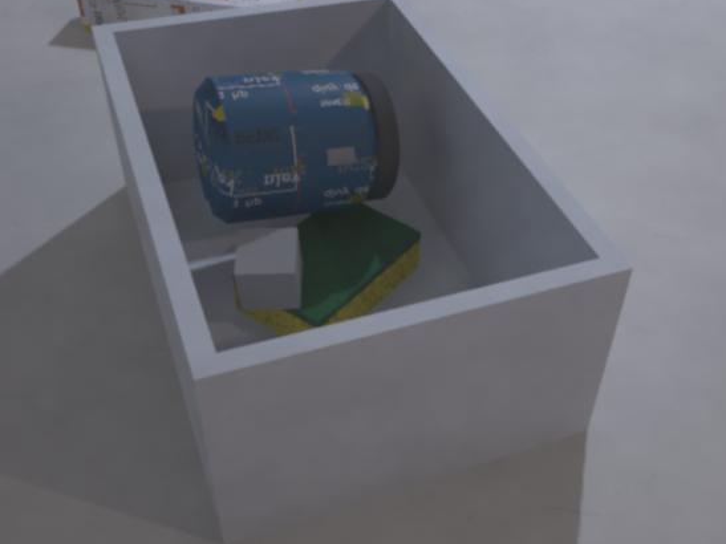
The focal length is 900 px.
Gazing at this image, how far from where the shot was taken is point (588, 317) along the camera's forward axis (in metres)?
0.42

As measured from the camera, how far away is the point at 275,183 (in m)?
0.51

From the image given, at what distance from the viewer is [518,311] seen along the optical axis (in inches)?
15.57

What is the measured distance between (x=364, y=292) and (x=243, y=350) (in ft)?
0.56

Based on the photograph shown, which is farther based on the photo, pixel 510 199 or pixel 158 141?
pixel 158 141

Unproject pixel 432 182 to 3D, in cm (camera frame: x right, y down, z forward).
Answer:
(4.6, -6.0, 60.2)

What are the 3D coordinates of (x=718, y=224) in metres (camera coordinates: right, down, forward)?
(0.251, -0.033, 0.617)

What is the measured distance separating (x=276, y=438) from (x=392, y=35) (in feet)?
1.06

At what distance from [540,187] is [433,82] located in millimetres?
140

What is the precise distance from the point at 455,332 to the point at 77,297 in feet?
0.89

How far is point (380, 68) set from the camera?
63.6 cm

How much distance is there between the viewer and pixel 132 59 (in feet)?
1.88

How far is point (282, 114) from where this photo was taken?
1.649 feet

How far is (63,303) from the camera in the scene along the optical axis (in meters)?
0.56

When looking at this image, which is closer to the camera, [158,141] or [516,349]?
[516,349]

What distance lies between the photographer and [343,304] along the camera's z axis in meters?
0.51

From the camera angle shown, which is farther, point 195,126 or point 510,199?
point 195,126
